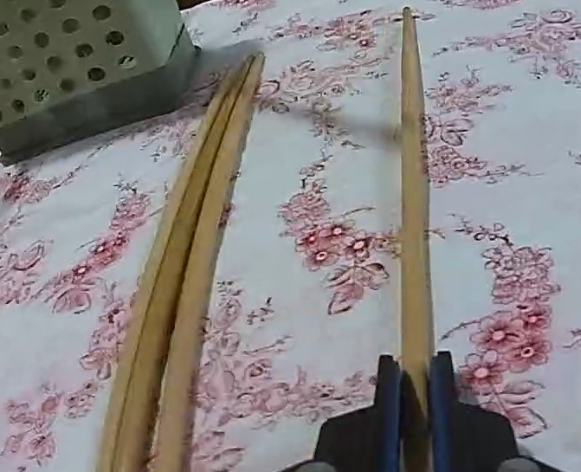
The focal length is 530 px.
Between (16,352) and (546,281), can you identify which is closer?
(546,281)

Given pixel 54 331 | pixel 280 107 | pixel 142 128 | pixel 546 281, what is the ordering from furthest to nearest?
pixel 142 128 > pixel 280 107 > pixel 54 331 > pixel 546 281

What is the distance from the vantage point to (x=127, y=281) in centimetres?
18.2

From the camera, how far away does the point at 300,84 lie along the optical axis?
0.231 m

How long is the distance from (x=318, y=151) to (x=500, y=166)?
6.7 centimetres

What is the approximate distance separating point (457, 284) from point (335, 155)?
7.3 cm

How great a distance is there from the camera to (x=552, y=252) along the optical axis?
13.7cm

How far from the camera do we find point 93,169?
239 millimetres

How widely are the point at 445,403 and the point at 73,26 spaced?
0.719 feet

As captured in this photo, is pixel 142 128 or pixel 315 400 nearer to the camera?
pixel 315 400

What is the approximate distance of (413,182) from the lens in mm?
168

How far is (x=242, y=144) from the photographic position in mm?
212

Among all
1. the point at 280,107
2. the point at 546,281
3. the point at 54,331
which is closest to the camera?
the point at 546,281

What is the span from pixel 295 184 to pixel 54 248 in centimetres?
10.7

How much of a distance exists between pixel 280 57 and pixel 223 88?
3.5cm

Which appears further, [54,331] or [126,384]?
[54,331]

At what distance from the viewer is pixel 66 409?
0.155m

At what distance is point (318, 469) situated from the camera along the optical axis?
0.248 ft

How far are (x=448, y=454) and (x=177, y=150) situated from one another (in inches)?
7.13

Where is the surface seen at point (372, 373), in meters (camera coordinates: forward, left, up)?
(0.132, -0.020, -0.035)

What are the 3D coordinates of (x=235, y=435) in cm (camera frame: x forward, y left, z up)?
(13.3, 1.6, -5.2)

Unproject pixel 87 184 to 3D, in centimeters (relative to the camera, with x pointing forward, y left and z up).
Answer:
(23.2, 9.4, 2.3)

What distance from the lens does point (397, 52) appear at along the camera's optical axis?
0.229 m
